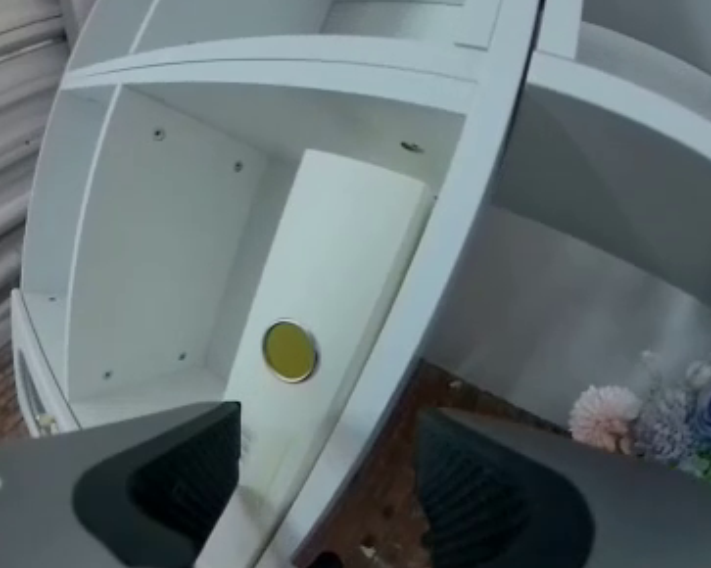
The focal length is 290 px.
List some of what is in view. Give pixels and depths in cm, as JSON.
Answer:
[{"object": "shelf", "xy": [283, 75], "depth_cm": 12.3}]

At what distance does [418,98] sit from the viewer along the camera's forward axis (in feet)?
0.33

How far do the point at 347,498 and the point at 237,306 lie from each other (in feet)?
1.69

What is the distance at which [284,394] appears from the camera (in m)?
0.13

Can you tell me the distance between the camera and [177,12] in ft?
0.61

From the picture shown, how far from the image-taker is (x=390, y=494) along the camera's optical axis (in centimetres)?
61.6

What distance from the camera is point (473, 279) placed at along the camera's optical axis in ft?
2.09

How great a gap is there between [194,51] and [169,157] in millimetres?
154

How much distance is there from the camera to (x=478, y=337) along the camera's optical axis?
0.71 meters

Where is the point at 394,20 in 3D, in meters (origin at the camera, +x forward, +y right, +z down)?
(0.318, 0.062, -0.359)

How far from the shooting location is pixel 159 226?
294mm

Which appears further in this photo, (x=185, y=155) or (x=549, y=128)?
(x=185, y=155)

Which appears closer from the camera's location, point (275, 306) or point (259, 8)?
point (275, 306)

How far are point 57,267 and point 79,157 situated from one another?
0.21 m

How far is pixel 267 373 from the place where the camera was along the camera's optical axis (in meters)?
0.13

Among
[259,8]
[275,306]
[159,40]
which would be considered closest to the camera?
[275,306]

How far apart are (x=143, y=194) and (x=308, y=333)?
0.27m

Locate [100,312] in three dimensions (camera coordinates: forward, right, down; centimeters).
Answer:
(26.5, -28.6, 3.7)
